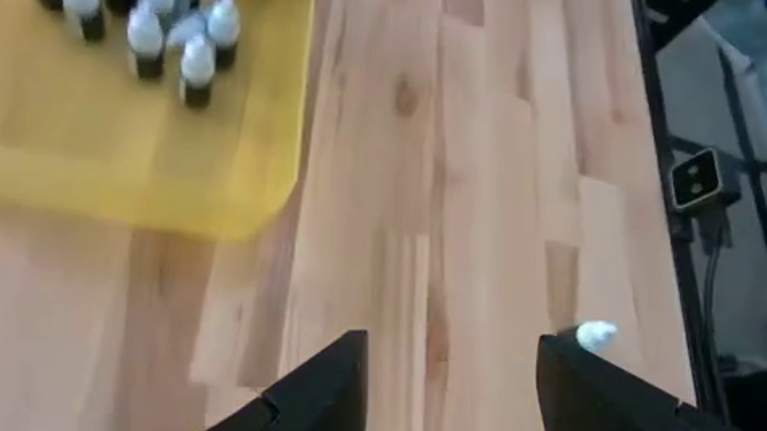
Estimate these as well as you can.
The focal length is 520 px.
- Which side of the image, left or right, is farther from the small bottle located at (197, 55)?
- right
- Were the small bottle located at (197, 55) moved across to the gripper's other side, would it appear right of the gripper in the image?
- yes
